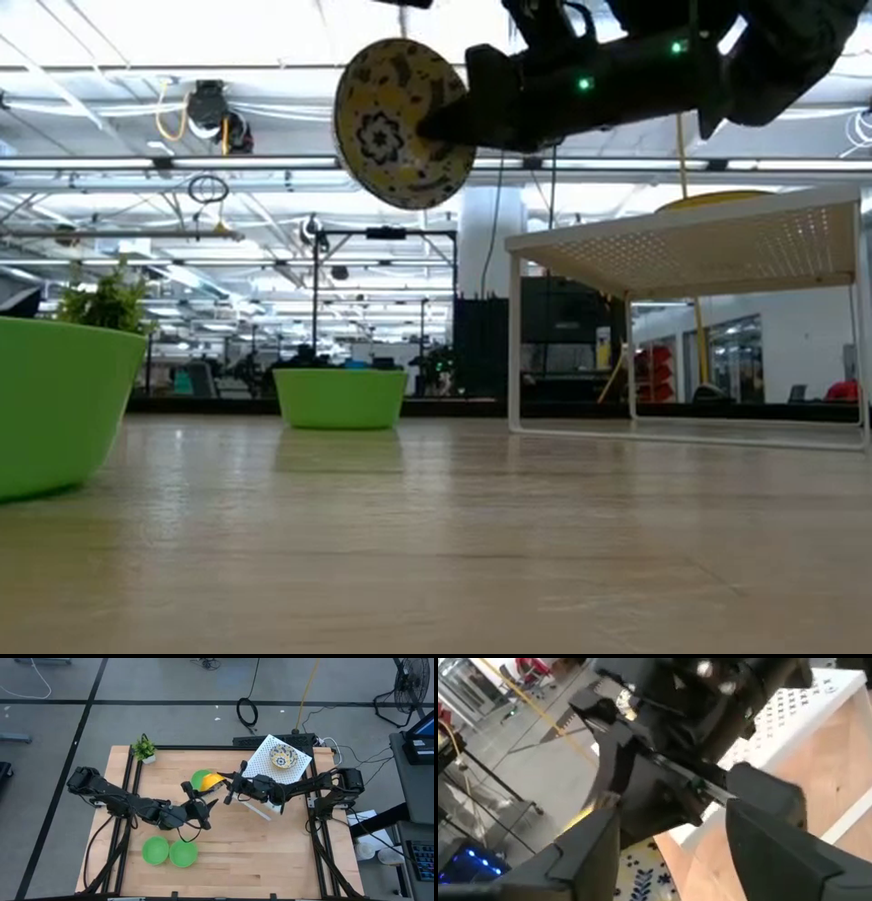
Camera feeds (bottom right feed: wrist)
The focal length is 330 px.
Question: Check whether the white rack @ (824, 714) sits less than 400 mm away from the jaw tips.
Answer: Yep

